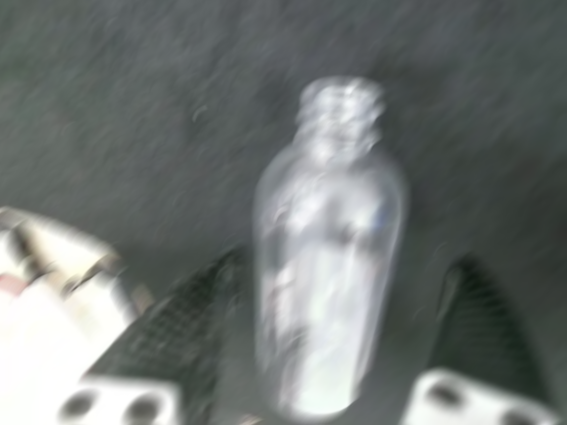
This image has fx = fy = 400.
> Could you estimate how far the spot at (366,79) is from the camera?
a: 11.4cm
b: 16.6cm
a
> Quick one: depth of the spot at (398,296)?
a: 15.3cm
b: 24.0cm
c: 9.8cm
a
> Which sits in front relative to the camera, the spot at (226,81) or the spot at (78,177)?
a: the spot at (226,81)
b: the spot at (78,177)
a
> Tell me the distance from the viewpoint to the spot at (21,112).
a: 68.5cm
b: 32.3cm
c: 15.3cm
c
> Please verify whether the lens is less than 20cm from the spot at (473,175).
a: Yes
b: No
a
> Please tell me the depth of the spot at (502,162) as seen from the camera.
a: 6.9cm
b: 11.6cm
b
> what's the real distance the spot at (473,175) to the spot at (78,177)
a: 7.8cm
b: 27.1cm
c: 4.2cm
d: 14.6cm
d
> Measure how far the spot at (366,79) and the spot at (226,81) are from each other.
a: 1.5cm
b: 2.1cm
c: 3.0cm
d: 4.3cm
d
